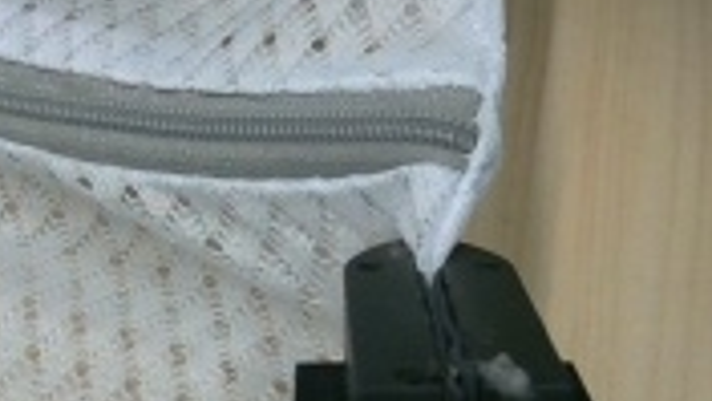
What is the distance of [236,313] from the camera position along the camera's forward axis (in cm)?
12.3

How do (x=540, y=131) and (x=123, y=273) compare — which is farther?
(x=540, y=131)

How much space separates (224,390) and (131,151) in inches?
1.89

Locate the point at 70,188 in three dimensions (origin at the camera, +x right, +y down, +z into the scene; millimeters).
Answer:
(-47, -2, 143)

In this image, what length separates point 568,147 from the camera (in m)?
0.158

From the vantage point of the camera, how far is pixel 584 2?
0.180 metres

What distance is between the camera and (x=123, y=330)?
0.122m

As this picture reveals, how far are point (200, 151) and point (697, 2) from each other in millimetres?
108

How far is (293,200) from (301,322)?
0.018 m

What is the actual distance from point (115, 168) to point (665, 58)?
10.5cm

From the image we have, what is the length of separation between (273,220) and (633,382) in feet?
0.196

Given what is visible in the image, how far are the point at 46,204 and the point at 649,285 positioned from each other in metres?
0.099

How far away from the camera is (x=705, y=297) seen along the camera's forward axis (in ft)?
0.463

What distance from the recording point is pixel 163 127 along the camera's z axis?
0.146 metres

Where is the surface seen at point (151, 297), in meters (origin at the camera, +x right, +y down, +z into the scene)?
(-0.030, 0.014, 0.127)

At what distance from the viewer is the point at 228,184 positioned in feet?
0.436

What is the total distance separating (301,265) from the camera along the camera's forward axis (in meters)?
0.127

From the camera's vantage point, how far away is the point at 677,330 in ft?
0.451

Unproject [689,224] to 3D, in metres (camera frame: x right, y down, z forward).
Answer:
(0.057, 0.004, 0.149)

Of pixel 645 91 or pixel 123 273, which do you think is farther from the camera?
pixel 645 91
